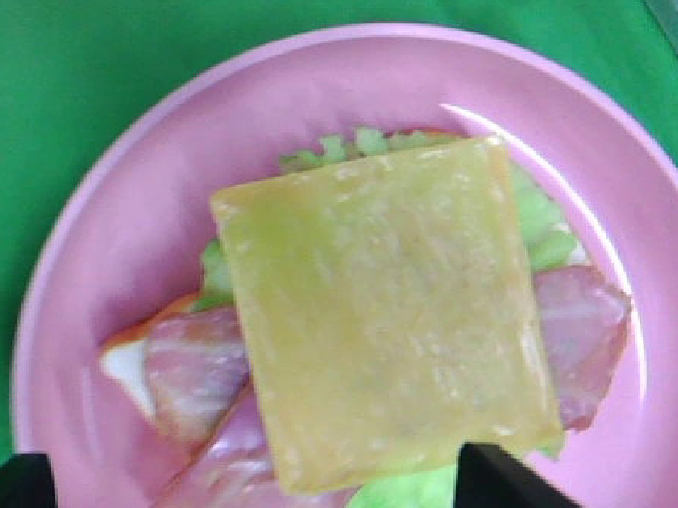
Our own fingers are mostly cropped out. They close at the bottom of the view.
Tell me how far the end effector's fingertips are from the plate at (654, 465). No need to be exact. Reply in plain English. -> Something like 175 mm.
